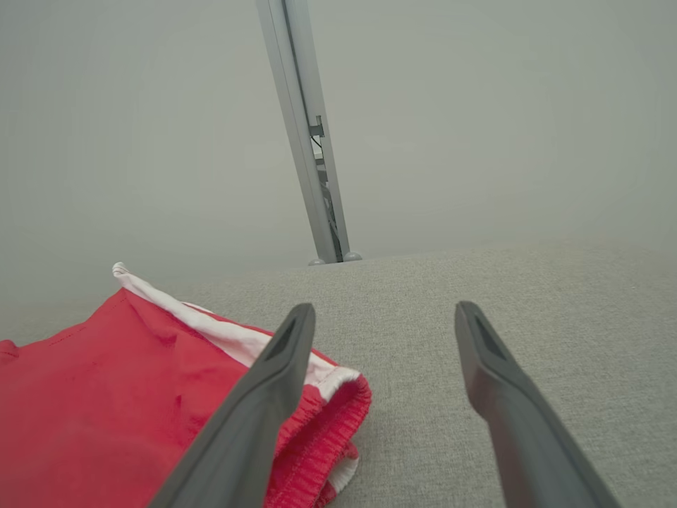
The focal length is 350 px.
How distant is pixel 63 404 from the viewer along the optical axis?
0.227m

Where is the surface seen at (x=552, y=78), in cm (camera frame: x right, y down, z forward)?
(34.6, -28.6, 54.3)

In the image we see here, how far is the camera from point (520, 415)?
0.064 meters

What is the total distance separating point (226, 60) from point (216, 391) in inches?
22.11

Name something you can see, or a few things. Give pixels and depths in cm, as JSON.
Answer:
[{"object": "garment", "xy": [105, 394], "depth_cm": 23.0}]

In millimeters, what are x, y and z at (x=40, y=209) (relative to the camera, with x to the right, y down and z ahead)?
(-570, -83, 727)

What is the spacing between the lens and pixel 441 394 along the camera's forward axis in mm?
204

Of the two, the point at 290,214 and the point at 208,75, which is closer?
the point at 208,75

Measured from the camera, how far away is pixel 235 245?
728mm

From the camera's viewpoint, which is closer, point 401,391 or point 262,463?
point 262,463

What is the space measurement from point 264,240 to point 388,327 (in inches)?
19.38

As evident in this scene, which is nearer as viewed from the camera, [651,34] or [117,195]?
[651,34]

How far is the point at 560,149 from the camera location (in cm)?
58.4

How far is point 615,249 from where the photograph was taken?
0.338 meters

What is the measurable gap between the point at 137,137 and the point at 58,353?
47.9cm

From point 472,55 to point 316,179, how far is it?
12.97 inches

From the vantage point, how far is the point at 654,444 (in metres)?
0.150

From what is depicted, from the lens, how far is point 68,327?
35.2 centimetres
